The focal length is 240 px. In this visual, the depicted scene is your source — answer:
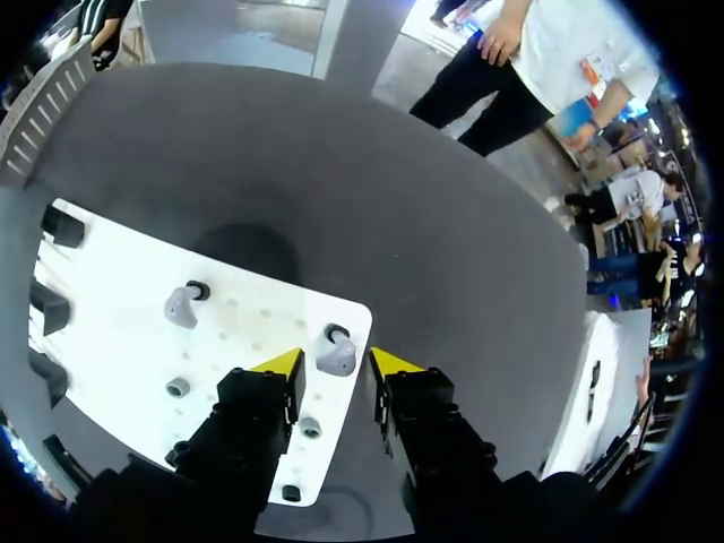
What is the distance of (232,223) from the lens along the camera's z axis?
130 millimetres

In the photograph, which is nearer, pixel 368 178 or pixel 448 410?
pixel 448 410

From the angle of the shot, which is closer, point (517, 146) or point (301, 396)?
point (301, 396)

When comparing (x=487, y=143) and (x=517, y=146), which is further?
(x=517, y=146)

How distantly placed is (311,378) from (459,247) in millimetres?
136

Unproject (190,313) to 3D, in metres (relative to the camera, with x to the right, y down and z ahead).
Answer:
(-0.073, 0.023, 0.092)

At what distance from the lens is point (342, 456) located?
0.394 ft

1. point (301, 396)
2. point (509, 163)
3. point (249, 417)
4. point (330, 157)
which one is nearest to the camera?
point (249, 417)

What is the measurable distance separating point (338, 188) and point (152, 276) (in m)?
0.131

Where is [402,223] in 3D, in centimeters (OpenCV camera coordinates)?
(3.6, -2.8, 15.7)

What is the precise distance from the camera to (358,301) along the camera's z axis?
141 mm

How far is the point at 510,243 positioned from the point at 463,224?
2.38 inches

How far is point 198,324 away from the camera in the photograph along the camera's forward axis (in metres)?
0.111

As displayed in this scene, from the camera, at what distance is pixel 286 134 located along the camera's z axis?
5.83 inches

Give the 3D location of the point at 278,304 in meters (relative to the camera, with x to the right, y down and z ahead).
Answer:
(-0.037, 0.021, 0.123)

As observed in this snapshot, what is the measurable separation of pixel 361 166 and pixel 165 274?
14.5cm

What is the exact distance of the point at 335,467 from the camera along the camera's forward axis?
117 millimetres

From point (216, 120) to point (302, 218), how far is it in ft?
0.358

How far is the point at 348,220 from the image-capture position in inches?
5.82

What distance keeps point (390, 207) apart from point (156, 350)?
176 mm

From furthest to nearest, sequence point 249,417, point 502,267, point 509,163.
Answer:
point 509,163, point 502,267, point 249,417

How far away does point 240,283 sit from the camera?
0.395 feet

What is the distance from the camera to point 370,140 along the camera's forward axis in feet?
0.535
